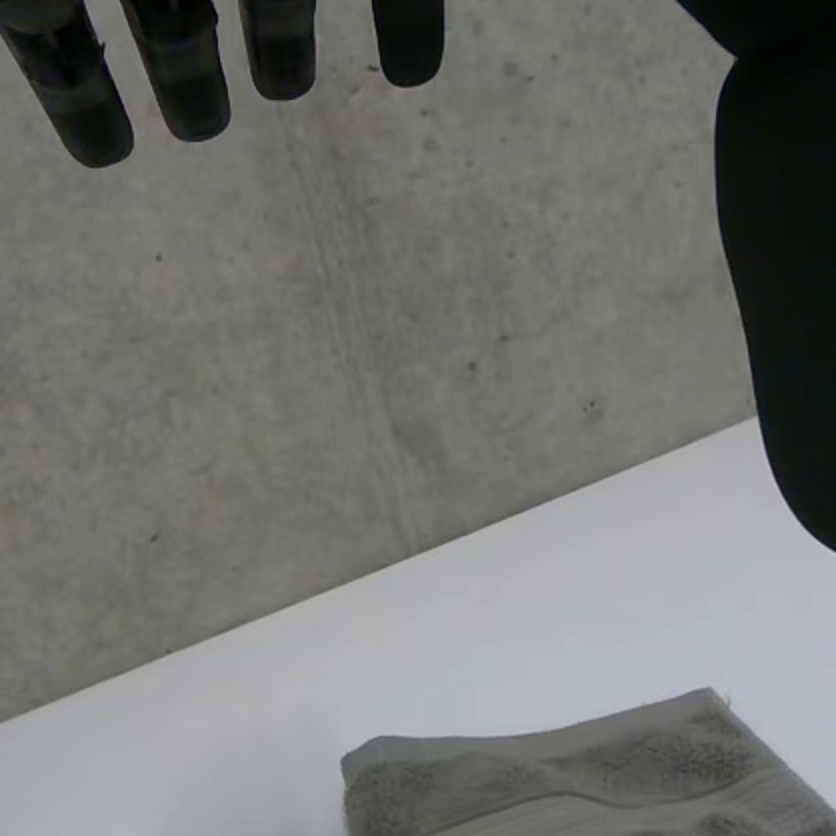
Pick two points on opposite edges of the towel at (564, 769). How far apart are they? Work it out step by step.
True size ≈ 24.9 cm
Opposite edges: (343, 769), (789, 769)
Size in pixels = 789 - 343 = 446 px
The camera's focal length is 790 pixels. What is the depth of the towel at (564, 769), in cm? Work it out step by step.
Depth = focal length × true size / size in pixels = 790 × 24.9 / 446 = 44.1 cm
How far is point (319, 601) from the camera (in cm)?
68.5
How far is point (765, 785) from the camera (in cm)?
37.9
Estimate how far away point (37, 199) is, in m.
0.585
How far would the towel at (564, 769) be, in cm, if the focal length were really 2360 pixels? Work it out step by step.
Depth = focal length × true size / size in pixels = 2360 × 24.9 / 446 = 131.8 cm
